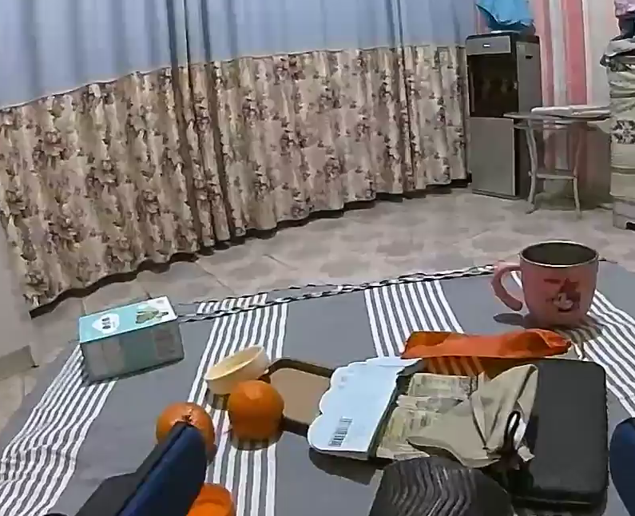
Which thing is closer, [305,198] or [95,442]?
[95,442]

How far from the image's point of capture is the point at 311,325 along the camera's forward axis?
529 millimetres

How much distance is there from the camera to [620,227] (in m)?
2.118

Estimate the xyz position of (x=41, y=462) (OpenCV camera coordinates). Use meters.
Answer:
(-0.242, 0.164, 0.344)

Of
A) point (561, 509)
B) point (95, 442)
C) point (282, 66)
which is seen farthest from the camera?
point (282, 66)

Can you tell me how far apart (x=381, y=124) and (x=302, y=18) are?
80.7cm

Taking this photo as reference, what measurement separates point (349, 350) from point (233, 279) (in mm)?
1731

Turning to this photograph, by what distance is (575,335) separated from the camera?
41.7cm

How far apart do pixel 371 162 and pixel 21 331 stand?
83.50 inches

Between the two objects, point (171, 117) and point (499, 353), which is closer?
point (499, 353)

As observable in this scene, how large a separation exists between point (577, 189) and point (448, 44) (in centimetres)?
128.7

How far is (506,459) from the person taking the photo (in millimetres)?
250

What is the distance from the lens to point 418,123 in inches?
117.45

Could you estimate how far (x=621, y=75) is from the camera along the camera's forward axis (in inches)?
73.41

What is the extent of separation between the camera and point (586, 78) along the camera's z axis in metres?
2.470

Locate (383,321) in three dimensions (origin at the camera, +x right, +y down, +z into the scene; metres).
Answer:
(0.069, 0.067, 0.513)

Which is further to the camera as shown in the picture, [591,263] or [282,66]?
[282,66]

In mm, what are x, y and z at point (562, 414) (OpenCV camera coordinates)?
(168, 108, 300)

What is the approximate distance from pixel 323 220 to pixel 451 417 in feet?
8.376

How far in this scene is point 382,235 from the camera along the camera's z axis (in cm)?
245.5

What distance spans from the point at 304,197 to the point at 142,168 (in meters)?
0.944

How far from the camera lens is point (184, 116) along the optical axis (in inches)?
90.22

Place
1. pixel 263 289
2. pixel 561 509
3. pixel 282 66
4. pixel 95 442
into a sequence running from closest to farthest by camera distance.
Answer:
pixel 561 509 < pixel 95 442 < pixel 263 289 < pixel 282 66
